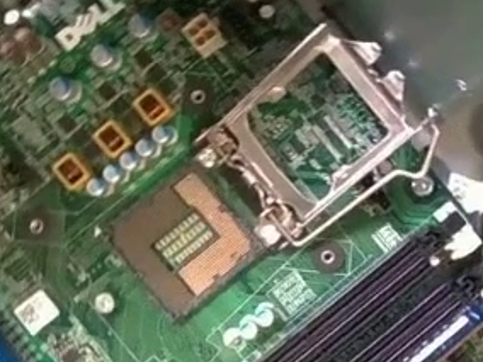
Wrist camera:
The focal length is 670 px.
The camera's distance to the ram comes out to 22.6 cm.
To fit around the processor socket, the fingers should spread 3.9 cm.
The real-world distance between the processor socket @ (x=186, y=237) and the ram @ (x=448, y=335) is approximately 9.8 cm.
